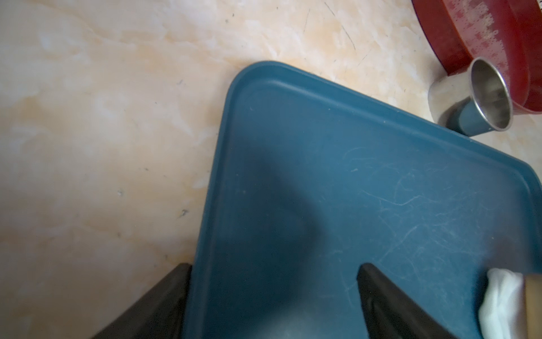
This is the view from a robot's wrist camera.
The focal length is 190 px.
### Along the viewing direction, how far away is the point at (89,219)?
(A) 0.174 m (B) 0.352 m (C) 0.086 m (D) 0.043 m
C

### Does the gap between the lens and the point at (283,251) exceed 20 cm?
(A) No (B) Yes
A

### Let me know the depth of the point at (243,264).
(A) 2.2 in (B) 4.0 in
B

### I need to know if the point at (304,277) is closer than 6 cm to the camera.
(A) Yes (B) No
B

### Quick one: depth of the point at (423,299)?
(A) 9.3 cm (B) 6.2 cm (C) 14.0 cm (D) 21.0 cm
C

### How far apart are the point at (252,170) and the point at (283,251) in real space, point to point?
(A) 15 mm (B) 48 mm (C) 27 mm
B

